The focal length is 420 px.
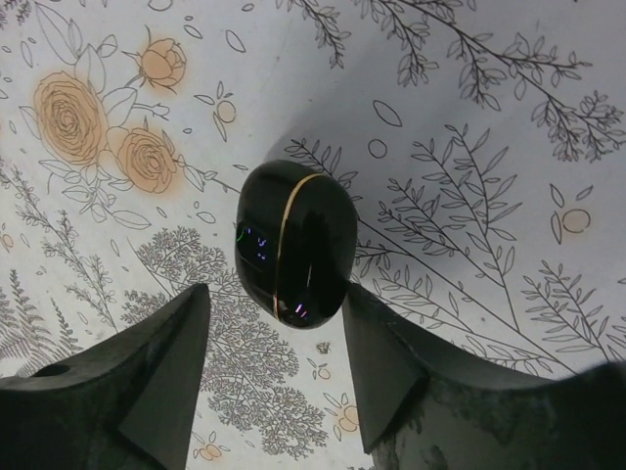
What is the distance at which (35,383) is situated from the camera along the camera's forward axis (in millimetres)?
58

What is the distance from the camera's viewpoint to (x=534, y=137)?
12.6cm

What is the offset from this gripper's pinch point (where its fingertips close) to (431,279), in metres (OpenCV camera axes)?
(0.055, -0.004, 0.004)

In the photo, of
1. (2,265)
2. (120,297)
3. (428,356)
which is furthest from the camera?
(2,265)

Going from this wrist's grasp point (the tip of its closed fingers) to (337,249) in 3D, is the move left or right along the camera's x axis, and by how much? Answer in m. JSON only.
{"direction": "right", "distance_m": 0.021}

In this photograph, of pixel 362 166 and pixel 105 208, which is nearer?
pixel 362 166

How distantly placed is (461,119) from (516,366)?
9.0cm

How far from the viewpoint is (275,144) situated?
0.490 feet

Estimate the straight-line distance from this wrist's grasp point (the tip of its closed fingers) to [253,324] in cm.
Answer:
4.4

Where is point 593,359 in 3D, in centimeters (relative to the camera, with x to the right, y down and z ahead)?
(9.2, 4.1, 14.6)

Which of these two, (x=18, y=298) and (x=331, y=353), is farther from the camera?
(x=18, y=298)

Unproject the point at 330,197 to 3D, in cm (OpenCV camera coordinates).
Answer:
(0.5, -1.1, 12.9)

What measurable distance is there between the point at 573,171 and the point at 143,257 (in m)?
0.168

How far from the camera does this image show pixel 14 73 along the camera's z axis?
6.77 inches

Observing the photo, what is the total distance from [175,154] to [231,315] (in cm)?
7.4

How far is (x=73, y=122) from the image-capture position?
0.566ft

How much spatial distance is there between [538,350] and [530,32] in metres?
0.101

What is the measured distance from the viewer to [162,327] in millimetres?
96

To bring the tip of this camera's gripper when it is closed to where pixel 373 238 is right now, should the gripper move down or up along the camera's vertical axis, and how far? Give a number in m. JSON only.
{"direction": "up", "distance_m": 0.019}

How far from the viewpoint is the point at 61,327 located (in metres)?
0.233

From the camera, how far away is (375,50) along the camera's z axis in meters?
0.129

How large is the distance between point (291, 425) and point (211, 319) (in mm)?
66

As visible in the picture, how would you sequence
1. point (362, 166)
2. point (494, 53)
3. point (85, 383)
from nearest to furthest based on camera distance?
point (85, 383) → point (494, 53) → point (362, 166)

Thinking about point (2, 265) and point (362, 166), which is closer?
point (362, 166)

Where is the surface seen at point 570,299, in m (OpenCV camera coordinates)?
(0.082, 0.020, 0.141)

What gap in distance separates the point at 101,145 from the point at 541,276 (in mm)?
174

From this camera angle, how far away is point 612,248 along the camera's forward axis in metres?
0.131
